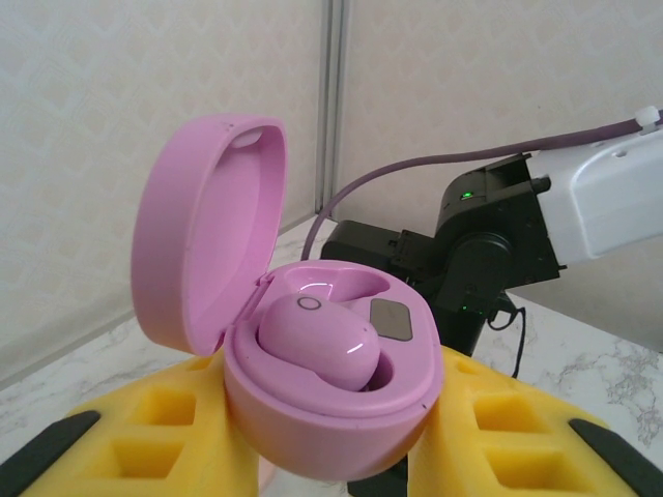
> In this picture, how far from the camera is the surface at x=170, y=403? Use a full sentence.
Along the camera's viewing axis, the surface at x=170, y=403 is 7.2 cm out.
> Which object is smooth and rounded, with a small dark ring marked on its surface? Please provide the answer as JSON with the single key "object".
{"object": "earbud"}
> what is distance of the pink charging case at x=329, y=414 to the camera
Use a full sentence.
The pink charging case at x=329, y=414 lies at roughly 6.1 cm from the camera.
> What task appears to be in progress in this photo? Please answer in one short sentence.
A robot appears to be handling an open earbud case with its gripper.
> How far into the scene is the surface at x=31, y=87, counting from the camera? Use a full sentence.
The camera depth at the surface at x=31, y=87 is 39.7 cm.
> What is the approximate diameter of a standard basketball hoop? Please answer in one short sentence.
A standard basketball hoop is approximately 46 centimetres (18 inches) in diameter.
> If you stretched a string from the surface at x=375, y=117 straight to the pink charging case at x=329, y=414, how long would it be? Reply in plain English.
Straight-line distance, the surface at x=375, y=117 to the pink charging case at x=329, y=414: 76.6 cm.
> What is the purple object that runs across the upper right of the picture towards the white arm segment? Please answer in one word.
Cable
